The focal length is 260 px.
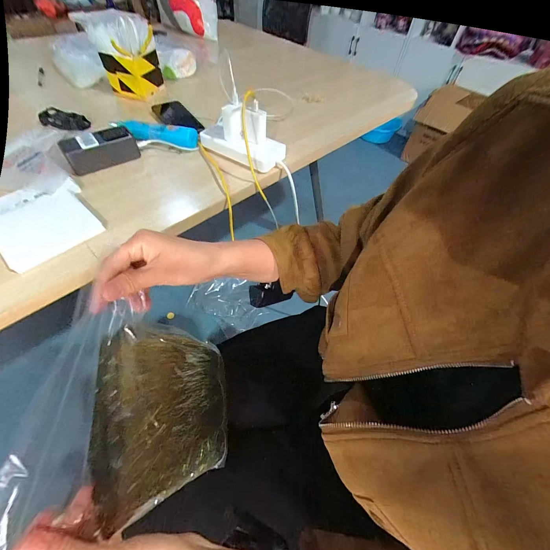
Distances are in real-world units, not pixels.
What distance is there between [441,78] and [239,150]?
199.5cm

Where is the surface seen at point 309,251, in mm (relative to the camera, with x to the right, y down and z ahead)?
(47, -33, 352)

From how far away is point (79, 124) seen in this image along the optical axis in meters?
0.609

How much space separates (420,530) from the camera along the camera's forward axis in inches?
6.36

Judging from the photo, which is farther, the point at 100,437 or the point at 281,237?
the point at 281,237

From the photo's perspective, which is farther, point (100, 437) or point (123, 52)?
point (123, 52)

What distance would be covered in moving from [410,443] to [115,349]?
0.273 m

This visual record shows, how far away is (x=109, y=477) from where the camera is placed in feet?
0.669

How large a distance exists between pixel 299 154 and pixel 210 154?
204mm

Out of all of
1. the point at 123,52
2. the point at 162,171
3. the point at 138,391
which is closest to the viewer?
the point at 138,391

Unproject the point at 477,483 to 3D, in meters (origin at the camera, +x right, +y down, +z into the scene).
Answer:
(0.130, 0.134, 0.166)

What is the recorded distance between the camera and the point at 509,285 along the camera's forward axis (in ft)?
0.597

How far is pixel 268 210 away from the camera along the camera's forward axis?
589mm

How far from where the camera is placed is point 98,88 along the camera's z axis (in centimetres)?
76.1

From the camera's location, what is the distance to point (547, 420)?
15.0 cm

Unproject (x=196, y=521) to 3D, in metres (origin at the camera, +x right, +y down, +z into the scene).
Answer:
(-0.099, 0.314, 0.328)

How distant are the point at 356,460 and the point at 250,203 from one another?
1.606 feet

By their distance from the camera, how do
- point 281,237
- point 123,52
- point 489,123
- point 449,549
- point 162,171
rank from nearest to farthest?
point 449,549 → point 489,123 → point 281,237 → point 162,171 → point 123,52

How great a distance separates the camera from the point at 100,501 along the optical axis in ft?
0.635

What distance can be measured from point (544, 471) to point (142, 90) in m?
1.012

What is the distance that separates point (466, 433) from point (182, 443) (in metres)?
0.262

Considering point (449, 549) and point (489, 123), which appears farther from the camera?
point (489, 123)

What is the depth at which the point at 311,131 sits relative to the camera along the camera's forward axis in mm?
697
